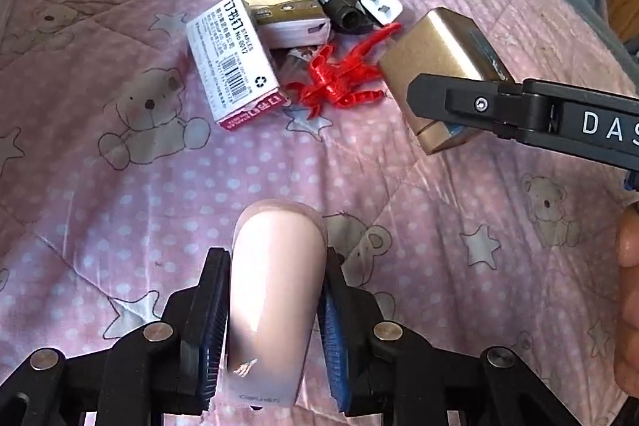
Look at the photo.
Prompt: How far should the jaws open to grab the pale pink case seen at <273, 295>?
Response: 2.2 cm.

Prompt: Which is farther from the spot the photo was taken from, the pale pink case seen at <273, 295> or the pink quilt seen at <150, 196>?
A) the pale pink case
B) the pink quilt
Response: B)

